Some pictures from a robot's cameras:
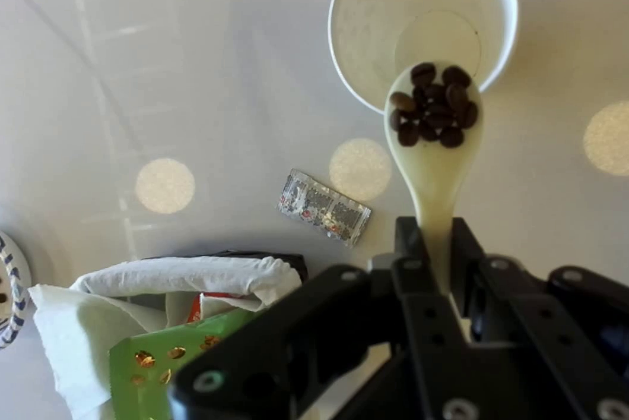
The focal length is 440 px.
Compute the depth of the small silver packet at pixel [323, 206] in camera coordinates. 35.2 cm.
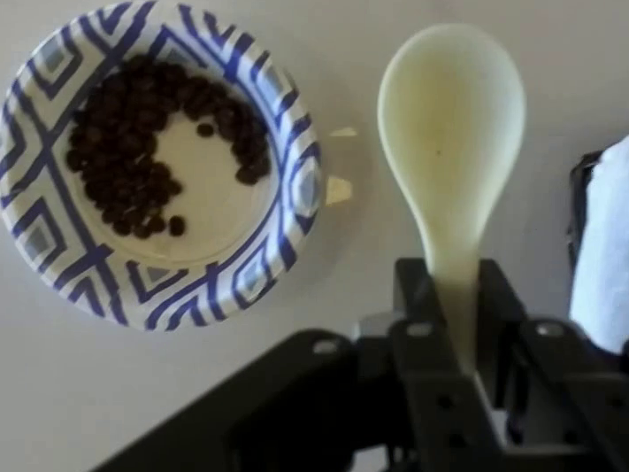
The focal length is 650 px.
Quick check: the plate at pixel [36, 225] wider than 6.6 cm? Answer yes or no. Yes.
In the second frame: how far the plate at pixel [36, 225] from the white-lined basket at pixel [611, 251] 24.7 cm.
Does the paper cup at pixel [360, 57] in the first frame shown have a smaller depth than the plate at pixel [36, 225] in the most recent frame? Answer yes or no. Yes.
